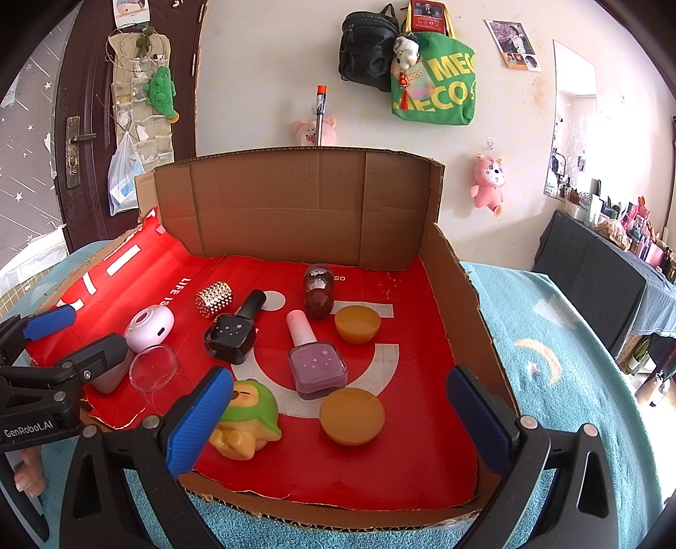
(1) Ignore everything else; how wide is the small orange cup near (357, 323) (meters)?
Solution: 0.037m or so.
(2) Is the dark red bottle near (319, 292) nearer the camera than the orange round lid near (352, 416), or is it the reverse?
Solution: Going with the orange round lid.
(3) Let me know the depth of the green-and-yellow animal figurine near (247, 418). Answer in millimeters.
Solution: The camera is 112mm from the green-and-yellow animal figurine near (247, 418).
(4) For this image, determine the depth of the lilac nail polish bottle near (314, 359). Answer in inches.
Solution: The depth is 6.5in.
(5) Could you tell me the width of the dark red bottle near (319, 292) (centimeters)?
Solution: Roughly 2.8cm.
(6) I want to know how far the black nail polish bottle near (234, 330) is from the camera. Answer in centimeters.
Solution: The black nail polish bottle near (234, 330) sits about 18.1cm away.
